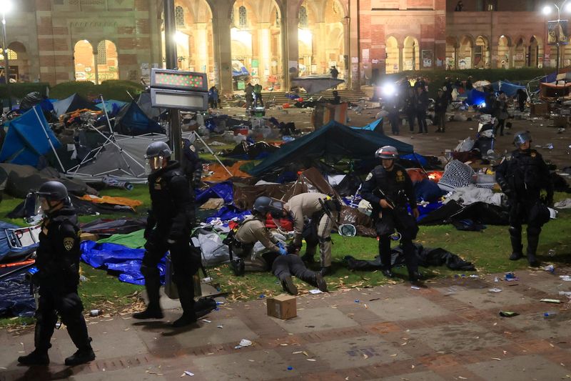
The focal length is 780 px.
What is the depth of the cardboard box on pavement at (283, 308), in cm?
870.3
